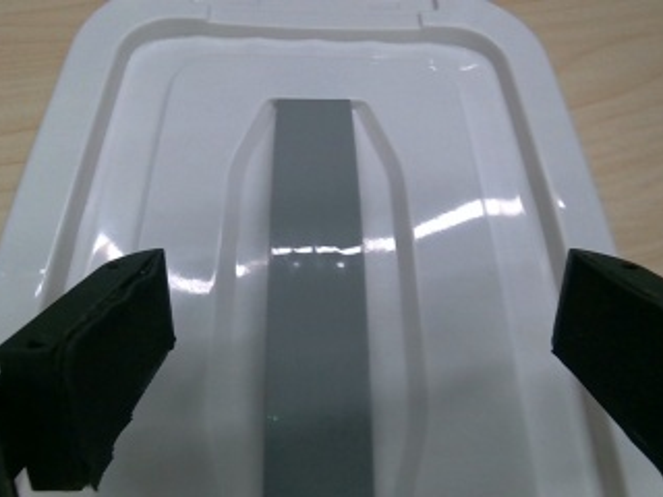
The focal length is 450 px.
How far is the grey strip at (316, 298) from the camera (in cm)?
13.0
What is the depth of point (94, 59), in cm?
15.8
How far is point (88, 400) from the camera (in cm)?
6.5
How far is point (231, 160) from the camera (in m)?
0.147
